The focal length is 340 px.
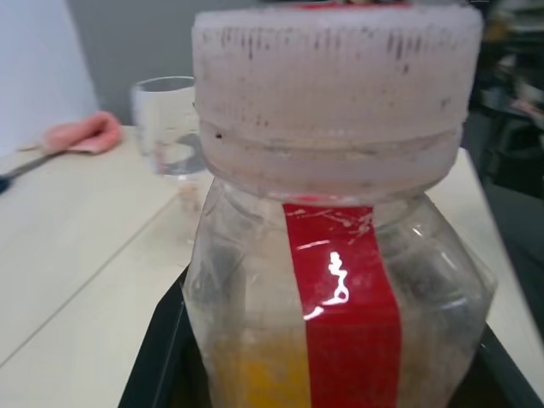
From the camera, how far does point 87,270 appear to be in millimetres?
329

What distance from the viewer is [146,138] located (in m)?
0.289

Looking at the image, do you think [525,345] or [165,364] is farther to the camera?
[525,345]

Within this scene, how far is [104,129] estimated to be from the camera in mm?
629

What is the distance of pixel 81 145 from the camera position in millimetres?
582

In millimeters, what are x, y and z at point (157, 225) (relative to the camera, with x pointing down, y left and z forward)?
(25, 133, 393)

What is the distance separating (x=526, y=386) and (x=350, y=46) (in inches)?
2.77

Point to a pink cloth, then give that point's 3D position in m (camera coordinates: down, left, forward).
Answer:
[79,133], at (-0.125, 0.341, 0.594)

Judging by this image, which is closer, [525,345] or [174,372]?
[174,372]

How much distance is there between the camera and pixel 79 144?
1.926 feet

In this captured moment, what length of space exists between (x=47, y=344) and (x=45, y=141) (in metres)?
0.435

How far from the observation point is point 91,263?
1.112ft

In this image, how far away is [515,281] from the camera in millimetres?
297

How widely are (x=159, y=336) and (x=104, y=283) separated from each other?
0.961 feet

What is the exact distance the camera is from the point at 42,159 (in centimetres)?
57.5

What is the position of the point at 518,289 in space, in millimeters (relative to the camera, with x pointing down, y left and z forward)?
(74, -215, 289)

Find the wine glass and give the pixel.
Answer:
[167,128]

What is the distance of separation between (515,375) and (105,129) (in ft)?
2.271
